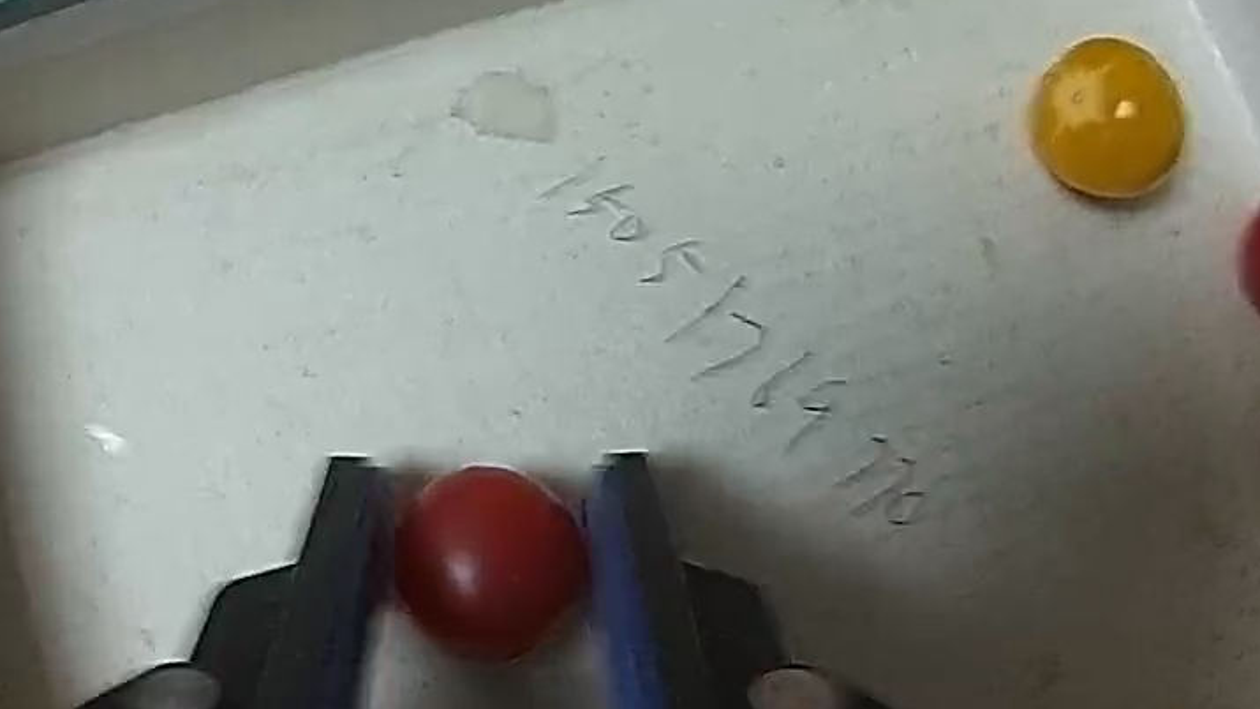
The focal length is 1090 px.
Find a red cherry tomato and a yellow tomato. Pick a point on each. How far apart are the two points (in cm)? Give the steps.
Red cherry tomato: pixel (483, 551), depth ≈ 11.2 cm
Yellow tomato: pixel (1100, 113), depth ≈ 12.5 cm
Difference in the image plane ≈ 9.4 cm
Depth difference = 12.5 - 11.2 = 1.3 cm
Straight-line distance = √(difference in the image plane² + depth difference²) = √(9.4² + 1.3²) = 9.5 cm
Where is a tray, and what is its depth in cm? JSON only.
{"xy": [563, 145], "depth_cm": 14.3}
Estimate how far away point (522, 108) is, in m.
0.145
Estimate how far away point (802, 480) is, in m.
0.129
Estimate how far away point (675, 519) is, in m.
0.128
